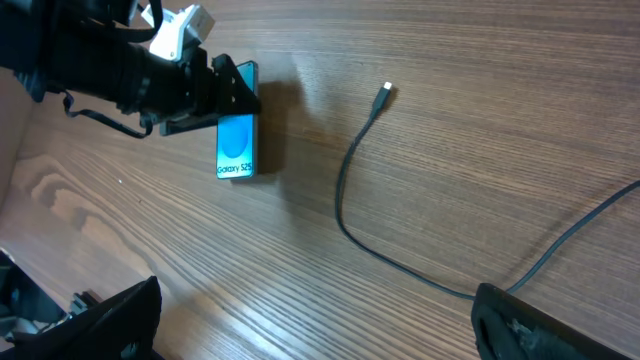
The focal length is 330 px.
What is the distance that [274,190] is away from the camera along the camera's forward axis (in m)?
0.404

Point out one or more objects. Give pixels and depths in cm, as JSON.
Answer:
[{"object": "phone", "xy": [236, 145], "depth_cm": 39.5}]

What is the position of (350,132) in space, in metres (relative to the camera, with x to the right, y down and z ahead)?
(0.038, -0.053, 0.368)

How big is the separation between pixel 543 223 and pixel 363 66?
0.239m

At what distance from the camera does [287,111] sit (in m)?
0.411

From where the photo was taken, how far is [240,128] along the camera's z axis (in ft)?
1.297

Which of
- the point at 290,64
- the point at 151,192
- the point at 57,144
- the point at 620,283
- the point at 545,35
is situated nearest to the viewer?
the point at 620,283

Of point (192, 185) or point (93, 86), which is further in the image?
point (192, 185)

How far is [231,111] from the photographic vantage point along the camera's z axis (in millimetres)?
334

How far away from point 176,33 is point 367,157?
235 mm

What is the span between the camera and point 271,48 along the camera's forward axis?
0.437 meters

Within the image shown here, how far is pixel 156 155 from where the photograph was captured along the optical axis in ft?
1.679

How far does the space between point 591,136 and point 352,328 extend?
28.1 cm

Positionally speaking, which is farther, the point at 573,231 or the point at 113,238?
the point at 113,238

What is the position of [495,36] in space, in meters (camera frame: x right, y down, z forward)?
(0.174, -0.139, 0.313)

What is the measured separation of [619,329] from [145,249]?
21.79 inches

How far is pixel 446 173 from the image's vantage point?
1.037 feet

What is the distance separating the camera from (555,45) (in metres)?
0.289
